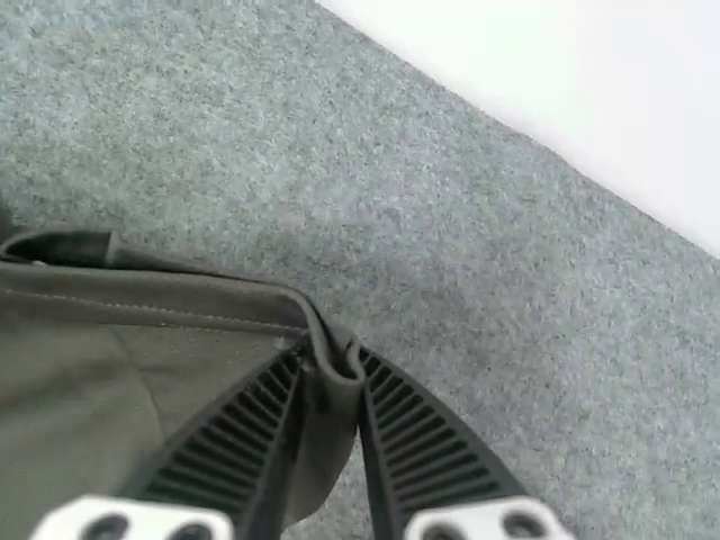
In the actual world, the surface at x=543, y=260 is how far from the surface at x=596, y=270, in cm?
about 4.0 centimeters
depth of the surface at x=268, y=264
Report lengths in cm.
about 26.8 centimeters
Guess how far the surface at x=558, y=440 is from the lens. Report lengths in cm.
about 30.0 centimeters
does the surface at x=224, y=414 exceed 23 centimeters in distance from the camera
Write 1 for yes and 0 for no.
0
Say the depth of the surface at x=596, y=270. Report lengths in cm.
about 33.1 centimeters
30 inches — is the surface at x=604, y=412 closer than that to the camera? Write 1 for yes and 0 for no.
1
